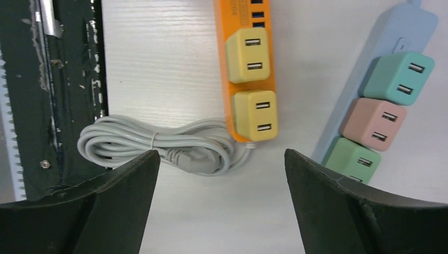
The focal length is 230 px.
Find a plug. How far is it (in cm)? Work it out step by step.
Location: (403, 69)
Edge pixels: (388, 100), (411, 52)
Apparent span = √((411 - 388)² + (100 - 52)²) = 53 px
True span ≈ 4.0 cm
Depth = focal length × true span / apparent span = 230 × 4.0 / 53 = 17.4 cm
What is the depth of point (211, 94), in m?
0.263
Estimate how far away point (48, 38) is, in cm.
25.8
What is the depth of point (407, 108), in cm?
25.5
